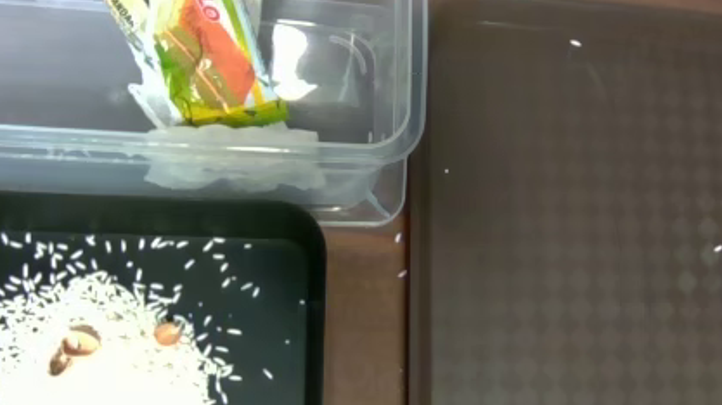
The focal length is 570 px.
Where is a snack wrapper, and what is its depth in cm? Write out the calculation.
Pixel: (194, 45)
Edge pixels: (142, 68), (248, 27)
Apparent size = √((248 − 142)² + (68 − 27)²) = 114 px
True size ≈ 5.4 cm
Depth = focal length × true size / apparent size = 570 × 5.4 / 114 = 27.0 cm
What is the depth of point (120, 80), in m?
0.32
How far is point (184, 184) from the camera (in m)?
0.28
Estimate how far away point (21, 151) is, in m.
0.22
